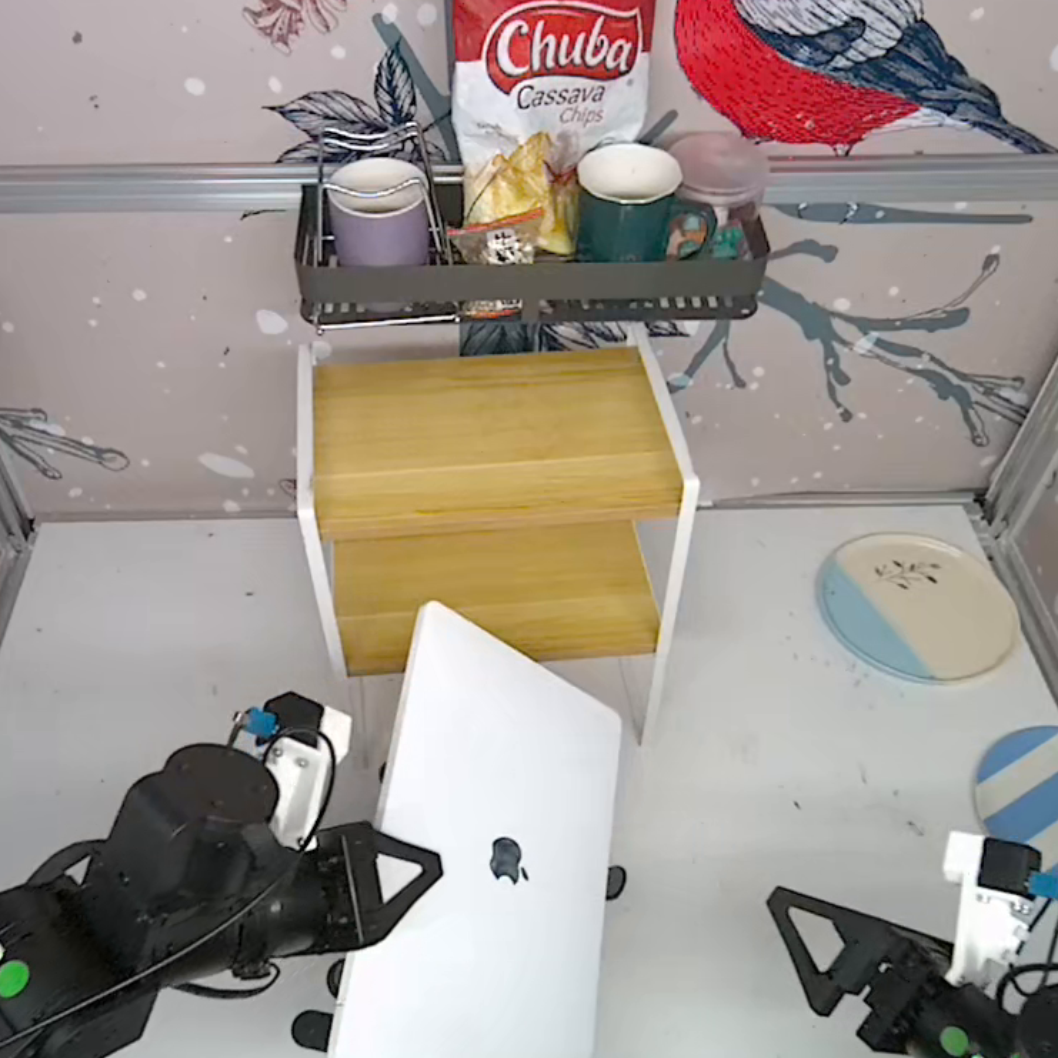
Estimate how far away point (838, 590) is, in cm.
114.4
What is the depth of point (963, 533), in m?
1.221
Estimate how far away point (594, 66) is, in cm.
81.5
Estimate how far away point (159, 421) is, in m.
1.172
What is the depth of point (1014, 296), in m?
1.103
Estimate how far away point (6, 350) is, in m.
1.104
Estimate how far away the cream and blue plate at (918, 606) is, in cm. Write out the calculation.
Physical size ≈ 21.5 cm
Opposite edges: (821, 606), (1015, 606)
Size in the image = 1015 − 821 = 194 px
Focal length ≈ 1040 px
Depth = focal length × physical size / size in the image = 1040 × 21.5 / 194 = 115.3 cm
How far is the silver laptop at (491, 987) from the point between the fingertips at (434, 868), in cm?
9.7
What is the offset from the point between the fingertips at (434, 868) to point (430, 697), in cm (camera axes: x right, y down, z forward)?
-0.3, -10.5, 3.1
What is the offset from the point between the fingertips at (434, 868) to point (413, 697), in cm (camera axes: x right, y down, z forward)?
-1.5, -10.5, 3.1
